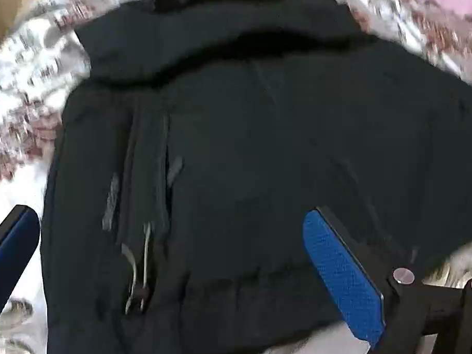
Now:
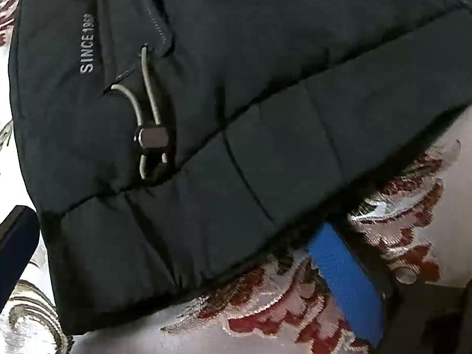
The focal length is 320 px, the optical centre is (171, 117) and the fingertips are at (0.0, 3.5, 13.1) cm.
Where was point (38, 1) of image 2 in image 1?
[79, 138]
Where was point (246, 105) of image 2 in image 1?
[198, 288]
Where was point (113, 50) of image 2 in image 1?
[128, 214]
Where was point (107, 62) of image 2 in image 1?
[122, 223]
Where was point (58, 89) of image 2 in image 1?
[82, 234]
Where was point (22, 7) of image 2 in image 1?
[66, 135]
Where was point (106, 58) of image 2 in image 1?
[122, 219]
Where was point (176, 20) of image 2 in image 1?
[176, 213]
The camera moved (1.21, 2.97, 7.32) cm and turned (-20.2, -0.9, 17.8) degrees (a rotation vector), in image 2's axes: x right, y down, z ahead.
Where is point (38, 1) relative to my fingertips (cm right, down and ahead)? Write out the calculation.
In image 1: (79, 138)
Lens distortion: too large to triangulate
Depth ≈ 21.2 cm
Right of the camera ≈ -9.9 cm
Down from the camera ≈ -8.6 cm
From the fingertips = (right, down, depth) - fingertips = (-9.9, -8.6, 21.2) - (0.0, 3.5, 13.1) = (-9.9, -12.1, 8.1) cm
Between the fingers? no
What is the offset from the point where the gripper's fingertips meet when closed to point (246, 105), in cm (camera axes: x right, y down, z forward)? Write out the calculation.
In image 1: (198, 288)
Lens distortion: too large to triangulate
Depth ≈ 10.0 cm
Right of the camera = (x - centre x) · depth / focal length = (246 - 171) · 10.0 / 320 = 2.3 cm
Down from the camera = (y - centre y) · depth / focal length = (105 - 117) · 10.0 / 320 = -0.4 cm
From the fingertips = (right, down, depth) - fingertips = (2.3, -0.4, 10.0) - (0.0, 3.5, 13.1) = (2.3, -3.9, -3.1) cm
Between the fingers? no
